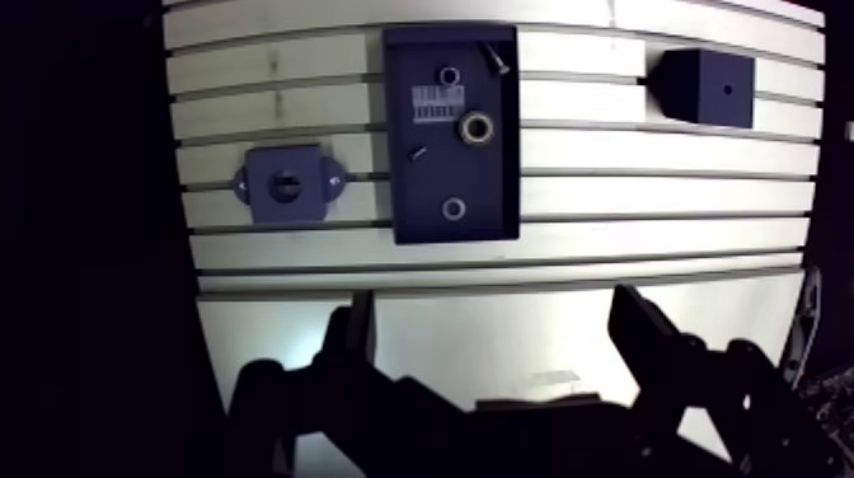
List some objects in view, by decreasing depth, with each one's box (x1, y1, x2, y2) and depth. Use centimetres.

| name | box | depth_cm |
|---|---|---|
| small metal nut | [442, 197, 466, 221] | 49.5 |
| small metal nut | [459, 112, 494, 146] | 46.6 |
| dark blue box | [384, 23, 521, 244] | 45.5 |
| small metal nut | [438, 66, 461, 86] | 44.9 |
| dark blue box | [648, 48, 755, 128] | 39.0 |

